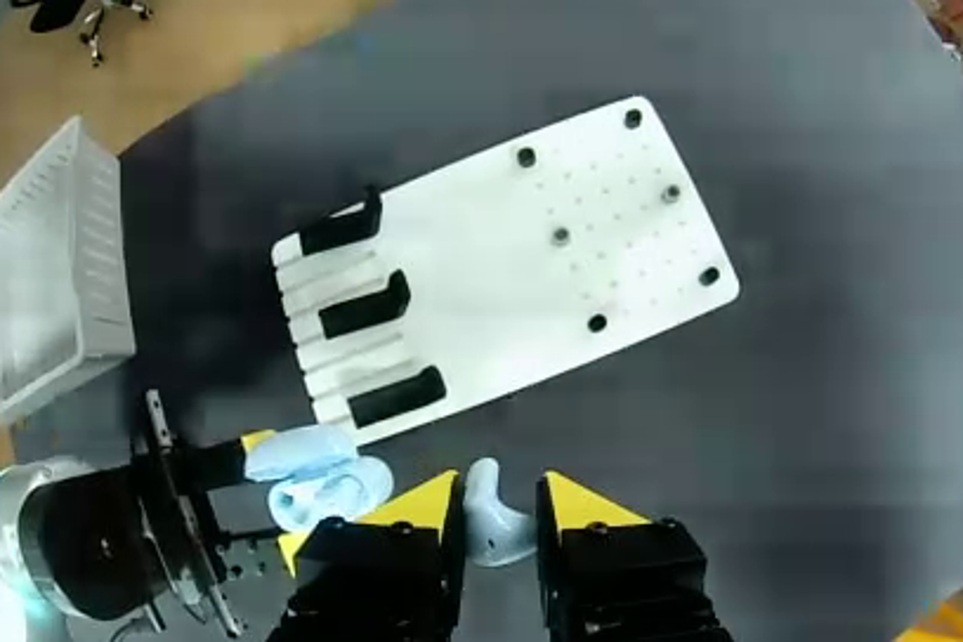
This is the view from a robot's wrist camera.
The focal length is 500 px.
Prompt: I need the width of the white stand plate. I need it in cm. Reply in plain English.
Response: Edge to edge, the white stand plate spans 15.7cm.

